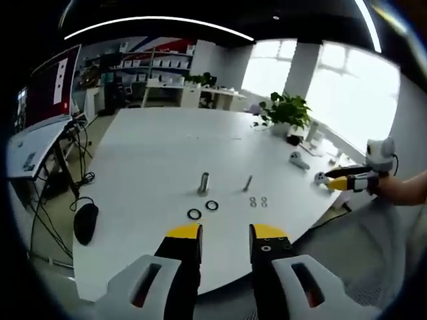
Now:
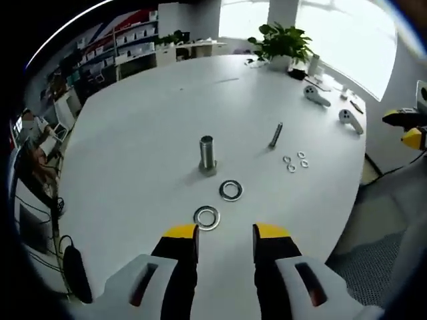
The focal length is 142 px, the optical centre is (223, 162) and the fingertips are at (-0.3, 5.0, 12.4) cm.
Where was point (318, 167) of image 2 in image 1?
[274, 208]
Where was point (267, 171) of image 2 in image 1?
[236, 202]
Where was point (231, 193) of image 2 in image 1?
[211, 207]
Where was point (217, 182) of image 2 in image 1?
[205, 200]
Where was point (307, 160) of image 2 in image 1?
[267, 202]
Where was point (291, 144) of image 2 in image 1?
[259, 191]
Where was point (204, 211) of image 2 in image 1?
[194, 211]
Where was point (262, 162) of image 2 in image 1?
[236, 196]
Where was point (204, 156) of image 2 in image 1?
[202, 183]
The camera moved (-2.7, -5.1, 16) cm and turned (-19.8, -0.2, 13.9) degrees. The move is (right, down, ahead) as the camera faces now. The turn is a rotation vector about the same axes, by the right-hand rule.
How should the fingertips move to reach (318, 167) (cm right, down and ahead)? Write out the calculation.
Match in image 1: (274, 208)
Lens distortion: too large to triangulate
Estimated depth ≈ 24.4 cm
Right of the camera ≈ 19.4 cm
Down from the camera ≈ 1.0 cm
From the fingertips = (right, down, depth) - fingertips = (19.4, 1.0, 24.4) - (-0.3, 5.0, 12.4) = (19.7, -4.0, 12.0) cm
Would closing now pinch that exact spot? no
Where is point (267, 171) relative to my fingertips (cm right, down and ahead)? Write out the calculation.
Match in image 1: (236, 202)
Lens distortion: small
Without the rotation = (236, 202) rotated by (19.8, 0.2, -13.9) degrees = (239, 148)
Disparity in x = 239 - 267 = -28 px
Pixels from centre = 239 - 223 = 16 px
Depth = (focal length × move right - pixels from centre × move ahead) / disparity = (142 × (-2.7) - 16 × 16) / (-28) = (-383.4 - 256) / (-28) = -639.4 / (-28) = 22.8 cm
Right of the camera = (x - centre x) × depth / focal length = (267 - 223) × 22.8 / 142 = 7.1 cm
Down from the camera = (y - centre y) × depth / focal length = (171 - 162) × 22.8 / 142 = 1.4 cm
From the fingertips = (right, down, depth) - fingertips = (7.1, 1.4, 22.8) - (-0.3, 5.0, 12.4) = (7.4, -3.6, 10.4) cm
Would closing now pinch that exact spot? no
